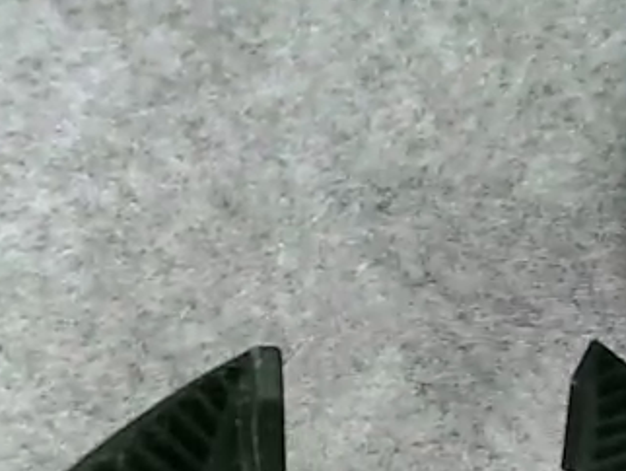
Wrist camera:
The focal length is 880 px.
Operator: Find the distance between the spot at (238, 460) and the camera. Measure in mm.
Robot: 118 millimetres.
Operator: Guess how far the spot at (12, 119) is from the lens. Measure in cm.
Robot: 14.7 centimetres.
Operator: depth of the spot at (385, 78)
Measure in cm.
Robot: 14.3 centimetres.
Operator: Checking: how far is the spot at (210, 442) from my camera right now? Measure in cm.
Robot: 10.8 centimetres.
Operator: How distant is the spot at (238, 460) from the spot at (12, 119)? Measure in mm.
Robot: 69 millimetres.
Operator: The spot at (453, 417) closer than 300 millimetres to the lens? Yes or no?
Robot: Yes.
